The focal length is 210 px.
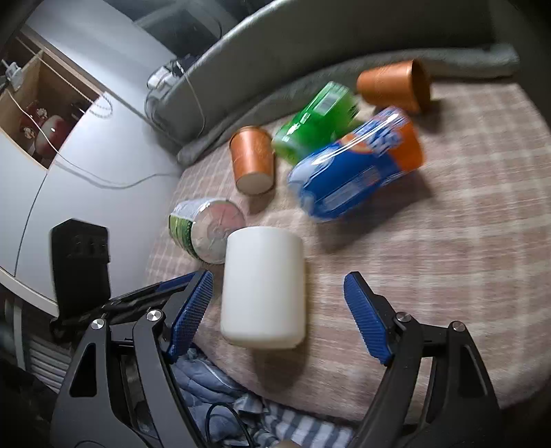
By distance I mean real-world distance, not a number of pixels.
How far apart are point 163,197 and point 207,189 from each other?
0.896ft

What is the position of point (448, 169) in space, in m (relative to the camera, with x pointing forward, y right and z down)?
(0.153, 0.168, -0.047)

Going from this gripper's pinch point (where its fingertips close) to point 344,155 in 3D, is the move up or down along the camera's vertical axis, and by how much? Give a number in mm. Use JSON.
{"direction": "up", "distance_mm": 88}

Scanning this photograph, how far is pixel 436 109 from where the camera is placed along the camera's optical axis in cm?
18.3

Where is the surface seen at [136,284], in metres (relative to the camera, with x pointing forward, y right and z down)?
(0.505, -0.414, 0.197)

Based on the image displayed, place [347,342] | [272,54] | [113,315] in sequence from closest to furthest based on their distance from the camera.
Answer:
[113,315]
[347,342]
[272,54]

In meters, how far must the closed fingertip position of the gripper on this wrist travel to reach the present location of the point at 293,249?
0.048

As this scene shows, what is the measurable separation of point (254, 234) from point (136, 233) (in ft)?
1.737

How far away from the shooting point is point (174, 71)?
0.393 metres

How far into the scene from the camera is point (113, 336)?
0.199ft

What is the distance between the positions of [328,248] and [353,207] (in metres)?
0.047

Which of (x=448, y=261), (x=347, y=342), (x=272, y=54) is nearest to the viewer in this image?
(x=448, y=261)

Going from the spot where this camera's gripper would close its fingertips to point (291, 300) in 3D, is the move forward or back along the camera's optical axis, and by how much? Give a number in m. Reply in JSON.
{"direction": "forward", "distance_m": 0.024}

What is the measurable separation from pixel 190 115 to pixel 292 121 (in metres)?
0.383

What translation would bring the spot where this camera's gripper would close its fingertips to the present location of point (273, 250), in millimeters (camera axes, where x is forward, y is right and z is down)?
(37, -3, -11)

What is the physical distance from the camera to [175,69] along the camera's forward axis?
1.266 feet

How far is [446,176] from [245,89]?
402 mm

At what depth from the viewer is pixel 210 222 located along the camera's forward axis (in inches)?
9.37

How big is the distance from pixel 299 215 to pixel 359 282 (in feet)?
0.499

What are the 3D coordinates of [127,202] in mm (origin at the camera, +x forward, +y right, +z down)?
(506, -433, -46)

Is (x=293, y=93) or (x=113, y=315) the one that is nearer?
(x=113, y=315)

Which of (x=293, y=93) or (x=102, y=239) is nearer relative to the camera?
(x=102, y=239)

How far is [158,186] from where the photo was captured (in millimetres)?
589

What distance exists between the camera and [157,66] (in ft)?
1.742

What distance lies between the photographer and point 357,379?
124mm

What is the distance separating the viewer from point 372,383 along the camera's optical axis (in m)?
0.115
